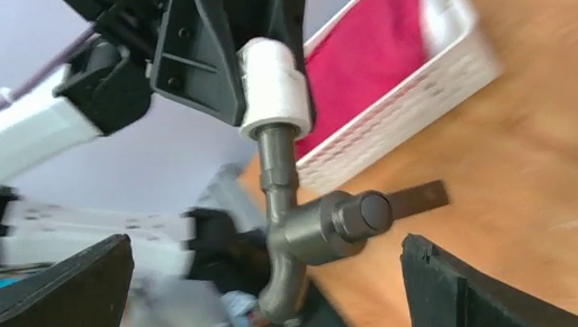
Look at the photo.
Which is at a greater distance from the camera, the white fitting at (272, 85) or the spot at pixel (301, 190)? the spot at pixel (301, 190)
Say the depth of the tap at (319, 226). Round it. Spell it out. twenty centimetres
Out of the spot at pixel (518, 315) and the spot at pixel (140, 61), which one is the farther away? the spot at pixel (140, 61)
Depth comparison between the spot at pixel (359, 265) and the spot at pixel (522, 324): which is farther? the spot at pixel (359, 265)
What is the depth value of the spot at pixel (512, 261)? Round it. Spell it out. forty-two centimetres
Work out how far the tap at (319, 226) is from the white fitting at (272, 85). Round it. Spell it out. eight centimetres
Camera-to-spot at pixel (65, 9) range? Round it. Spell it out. seventy centimetres
